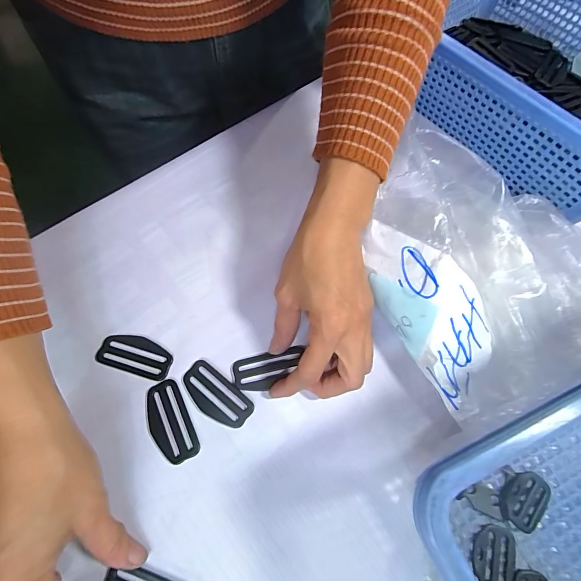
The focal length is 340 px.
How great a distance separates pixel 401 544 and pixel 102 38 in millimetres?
474

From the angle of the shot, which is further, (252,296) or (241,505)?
(252,296)

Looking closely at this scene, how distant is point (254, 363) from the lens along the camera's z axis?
0.901 ft

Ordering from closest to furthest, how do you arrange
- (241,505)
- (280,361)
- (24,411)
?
(24,411) < (241,505) < (280,361)

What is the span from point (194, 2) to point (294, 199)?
18.1 centimetres

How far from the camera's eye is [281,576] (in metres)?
0.221

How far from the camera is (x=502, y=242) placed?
0.257 metres

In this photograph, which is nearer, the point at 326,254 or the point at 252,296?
the point at 326,254

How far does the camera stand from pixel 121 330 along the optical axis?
28.8 cm

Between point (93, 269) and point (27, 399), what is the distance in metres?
0.146

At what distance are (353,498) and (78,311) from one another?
0.262m

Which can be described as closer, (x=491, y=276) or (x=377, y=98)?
(x=377, y=98)

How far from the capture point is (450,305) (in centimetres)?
24.5

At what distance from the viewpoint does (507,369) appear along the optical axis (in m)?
0.250

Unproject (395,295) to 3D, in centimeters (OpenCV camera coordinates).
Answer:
(7.9, 0.4, 26.1)

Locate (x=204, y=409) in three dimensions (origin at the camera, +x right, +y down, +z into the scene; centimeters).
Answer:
(-6.5, 9.1, 26.1)

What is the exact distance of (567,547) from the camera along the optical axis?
0.211m

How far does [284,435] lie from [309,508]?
0.049 metres

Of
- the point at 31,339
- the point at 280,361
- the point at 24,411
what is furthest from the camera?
the point at 280,361

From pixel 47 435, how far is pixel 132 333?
0.351ft

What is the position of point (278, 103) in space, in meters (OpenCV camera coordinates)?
(-0.013, -0.213, 0.393)

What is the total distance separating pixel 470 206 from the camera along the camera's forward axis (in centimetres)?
27.5

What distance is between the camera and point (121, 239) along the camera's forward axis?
32.4 centimetres
